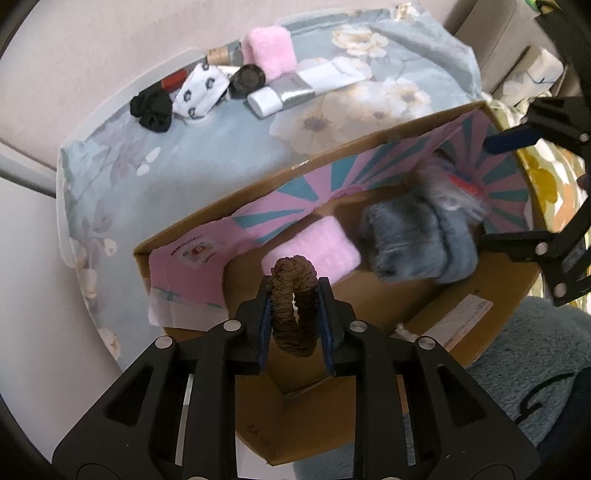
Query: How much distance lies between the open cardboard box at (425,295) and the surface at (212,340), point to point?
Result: 23.4 cm
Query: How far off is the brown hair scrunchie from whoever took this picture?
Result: 11.1 cm
